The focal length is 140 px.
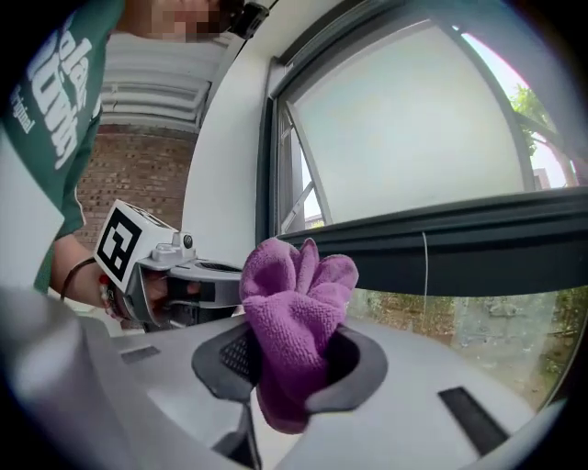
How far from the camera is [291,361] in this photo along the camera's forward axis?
0.166 feet

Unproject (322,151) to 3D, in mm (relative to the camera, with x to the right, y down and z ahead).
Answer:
(109, -339, 489)

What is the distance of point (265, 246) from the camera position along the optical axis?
0.311 feet

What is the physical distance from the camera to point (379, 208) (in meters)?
0.369

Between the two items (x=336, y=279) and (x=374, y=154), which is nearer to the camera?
(x=336, y=279)

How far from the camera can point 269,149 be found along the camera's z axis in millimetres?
489

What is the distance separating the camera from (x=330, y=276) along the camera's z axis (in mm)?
100

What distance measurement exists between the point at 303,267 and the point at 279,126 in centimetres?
62.0

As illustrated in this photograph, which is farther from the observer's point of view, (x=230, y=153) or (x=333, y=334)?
(x=230, y=153)

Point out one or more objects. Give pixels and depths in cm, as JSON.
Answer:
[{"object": "cloth", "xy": [294, 321], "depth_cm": 6.1}]

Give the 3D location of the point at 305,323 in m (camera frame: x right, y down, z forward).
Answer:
(0.006, 0.041, 0.061)

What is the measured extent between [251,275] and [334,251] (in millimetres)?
225

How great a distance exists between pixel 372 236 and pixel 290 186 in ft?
1.246

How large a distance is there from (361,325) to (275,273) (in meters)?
0.062

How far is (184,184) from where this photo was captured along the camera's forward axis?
1101mm

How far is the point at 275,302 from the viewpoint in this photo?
2.55 inches

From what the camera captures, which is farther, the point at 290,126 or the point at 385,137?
the point at 290,126

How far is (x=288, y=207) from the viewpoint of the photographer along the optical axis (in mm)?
497
